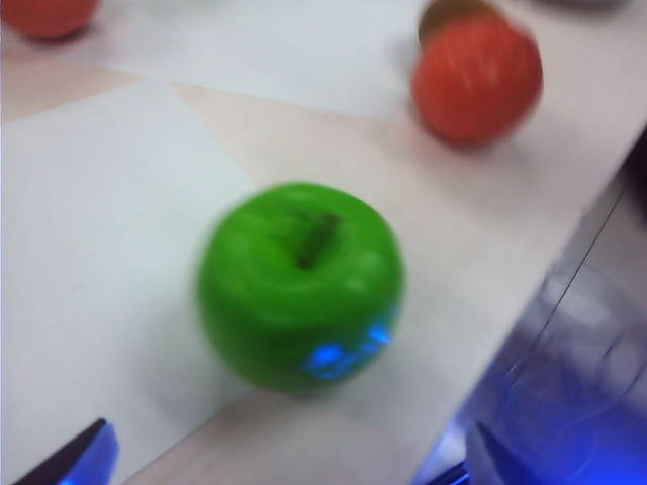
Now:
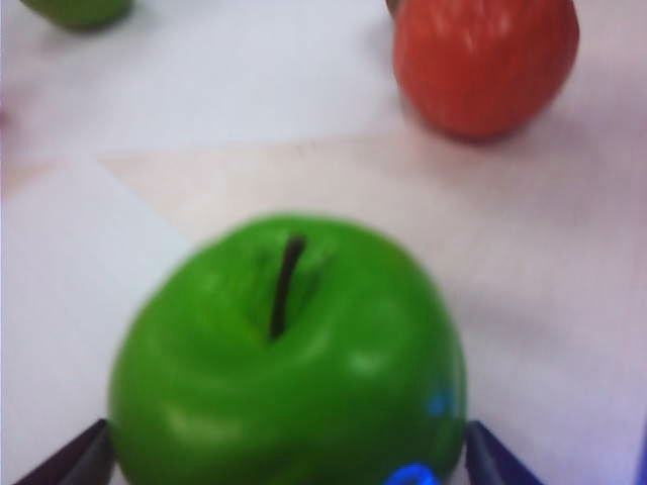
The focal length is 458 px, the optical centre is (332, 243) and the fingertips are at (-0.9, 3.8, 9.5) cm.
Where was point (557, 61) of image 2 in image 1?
[521, 105]
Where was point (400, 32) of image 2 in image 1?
[423, 61]
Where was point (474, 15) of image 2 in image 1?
[475, 64]
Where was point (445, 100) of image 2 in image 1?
[440, 113]
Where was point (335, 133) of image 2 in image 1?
[354, 115]
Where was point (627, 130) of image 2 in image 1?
[561, 163]
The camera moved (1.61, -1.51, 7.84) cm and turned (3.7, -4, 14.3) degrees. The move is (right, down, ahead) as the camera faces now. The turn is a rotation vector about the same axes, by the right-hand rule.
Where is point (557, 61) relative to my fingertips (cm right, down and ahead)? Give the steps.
In image 1: (521, 105)
Lens distortion: small
With the camera's turn undone = (521, 105) rotated by (-3.7, 4, -14.3) degrees = (518, 87)
Shift in x = 518 - 557 = -39 px
Pixels from centre = 518 - 332 = 186 px
Depth = (focal length · move right - pixels from centre · move ahead) / shift = (458 · 1.61 - 186 · 7.84) / (-39) = (737.38 - 1458.24) / (-39) = -720.86 / (-39) = 18.5 cm
Right of the camera = (x - centre x) · depth / focal length = (557 - 332) · 18.5 / 458 = 9.1 cm
Down from the camera = (y - centre y) · depth / focal length = (61 - 243) · 18.5 / 458 = -7.4 cm
From the fingertips = (right, down, depth) - fingertips = (9.1, -7.4, 18.5) - (-0.9, 3.8, 9.5) = (10.0, -11.2, 9.0) cm
Would closing now pinch that exact spot? no
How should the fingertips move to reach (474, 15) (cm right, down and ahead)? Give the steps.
In image 1: (475, 64)
Lens distortion: small
With the camera's turn undone = (475, 64) rotated by (-3.7, 4, -14.3) degrees = (461, 60)
Shift in y = 60 - 15 = 45 px
Pixels from centre = 60 - 243 = -183 px
Depth = (focal length · move down - pixels from centre · move ahead) / shift = (458 · (-1.51) - (-183) · 7.84) / 45 = (-691.58 - (-1434.72)) / 45 = 743.14 / 45 = 16.5 cm
Right of the camera = (x - centre x) · depth / focal length = (474 - 332) · 16.5 / 458 = 5.1 cm
Down from the camera = (y - centre y) · depth / focal length = (15 - 243) · 16.5 / 458 = -8.2 cm
From the fingertips = (right, down, depth) - fingertips = (5.1, -8.2, 16.5) - (-0.9, 3.8, 9.5) = (6.0, -12.0, 7.0) cm
Would closing now pinch that exact spot? no
